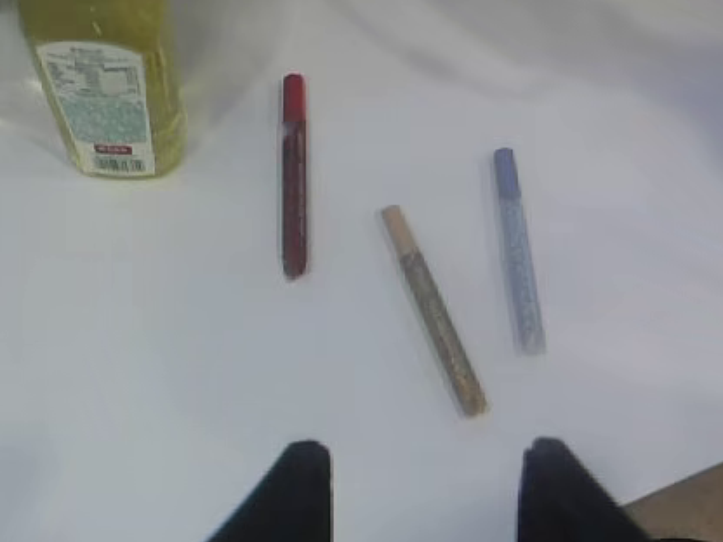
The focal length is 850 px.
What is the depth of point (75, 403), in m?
0.435
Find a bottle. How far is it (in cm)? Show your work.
Location: (99, 42)
Endpoints: (25, 39), (170, 20)
Span in pixels = sqrt((170 - 25)^2 + (39 - 20)^2) = 146 px
True span: about 6.1 cm
Distance = focal length * true span / span in pixels = 850 * 6.1 / 146 = 35.5 cm
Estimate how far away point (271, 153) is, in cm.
50.7
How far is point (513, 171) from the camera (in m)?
0.520
